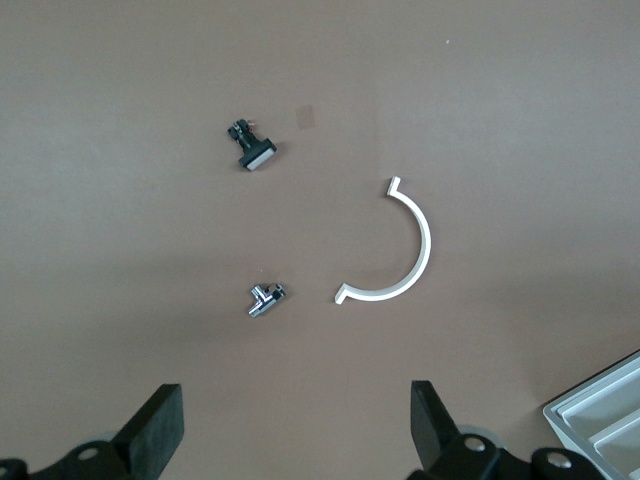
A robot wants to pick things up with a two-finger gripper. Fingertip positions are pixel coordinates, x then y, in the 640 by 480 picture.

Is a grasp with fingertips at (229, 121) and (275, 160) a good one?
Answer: Yes

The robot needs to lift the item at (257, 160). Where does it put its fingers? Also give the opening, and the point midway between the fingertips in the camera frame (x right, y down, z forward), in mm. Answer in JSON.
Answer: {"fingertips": [[235, 174], [263, 124]], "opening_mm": 78, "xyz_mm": [-100, -128, 526]}

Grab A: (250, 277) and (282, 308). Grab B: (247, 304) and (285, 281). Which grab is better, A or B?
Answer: A

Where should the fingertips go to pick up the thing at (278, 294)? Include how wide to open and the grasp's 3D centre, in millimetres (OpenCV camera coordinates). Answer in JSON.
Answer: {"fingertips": [[251, 280], [274, 310]], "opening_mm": 55, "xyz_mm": [-86, 74, 558]}

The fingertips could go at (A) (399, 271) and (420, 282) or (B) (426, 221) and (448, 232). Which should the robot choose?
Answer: A

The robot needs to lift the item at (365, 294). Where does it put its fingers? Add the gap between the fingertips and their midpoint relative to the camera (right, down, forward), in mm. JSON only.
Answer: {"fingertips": [[408, 260], [428, 269]], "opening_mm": 31, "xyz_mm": [136, 30, 552]}

